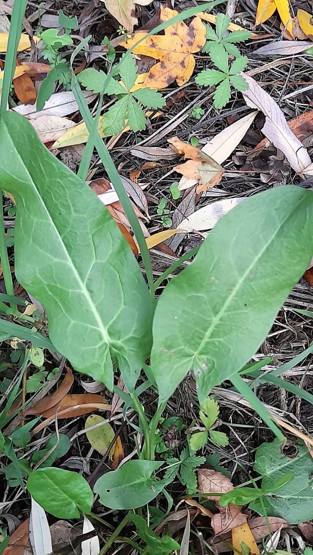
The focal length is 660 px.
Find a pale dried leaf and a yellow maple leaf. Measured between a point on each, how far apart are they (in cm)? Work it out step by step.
Pale dried leaf: pixel (55, 105), depth ≈ 48.3 cm
Yellow maple leaf: pixel (170, 50), depth ≈ 47.8 cm
Offset across the image ≈ 9.3 cm
Depth offset = 48.3 − 47.8 = 0.5 cm
Total distance = √(offset across the image² + depth offset²) = √(9.3² + 0.5²) = 9.3 cm
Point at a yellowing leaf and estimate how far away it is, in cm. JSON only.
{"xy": [84, 134], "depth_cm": 47.7}
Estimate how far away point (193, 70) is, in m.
0.48
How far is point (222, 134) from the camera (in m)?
0.48
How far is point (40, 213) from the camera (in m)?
0.36
